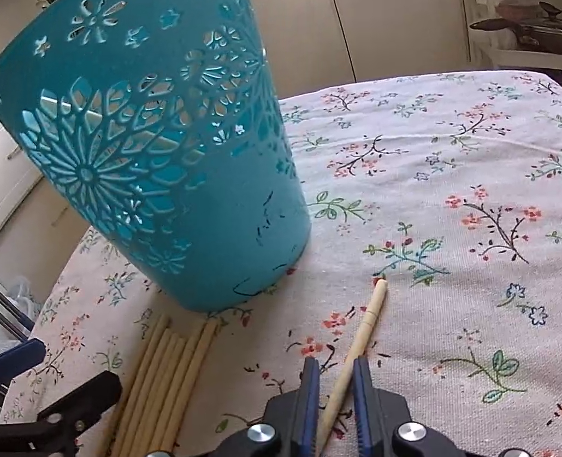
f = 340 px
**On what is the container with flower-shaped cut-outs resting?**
On a floral-patterned cloth

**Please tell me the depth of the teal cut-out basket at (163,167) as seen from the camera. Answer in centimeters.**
12.2 cm

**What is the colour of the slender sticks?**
The slender sticks are a pale wood colour.

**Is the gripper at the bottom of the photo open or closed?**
The gripper is nearly closed, with its jaws on either side of a stick.

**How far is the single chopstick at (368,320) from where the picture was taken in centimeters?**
14.0 cm

